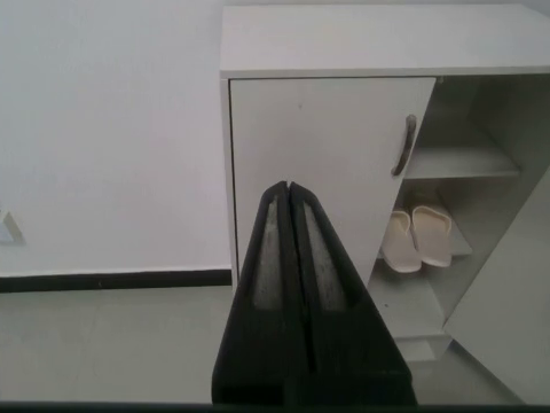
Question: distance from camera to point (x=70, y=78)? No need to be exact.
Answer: 27 in, roughly.

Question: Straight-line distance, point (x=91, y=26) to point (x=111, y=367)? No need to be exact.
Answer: Looks like 31 in.

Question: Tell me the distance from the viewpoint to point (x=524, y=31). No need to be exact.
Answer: Maybe 21 in.

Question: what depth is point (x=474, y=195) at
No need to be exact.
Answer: Roughly 31 in.

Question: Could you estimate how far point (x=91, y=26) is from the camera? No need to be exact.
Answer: I'd estimate 25 in.

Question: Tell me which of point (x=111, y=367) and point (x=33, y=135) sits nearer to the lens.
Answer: Point (x=33, y=135), I think.

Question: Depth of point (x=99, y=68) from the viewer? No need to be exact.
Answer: It's roughly 26 in from the lens.

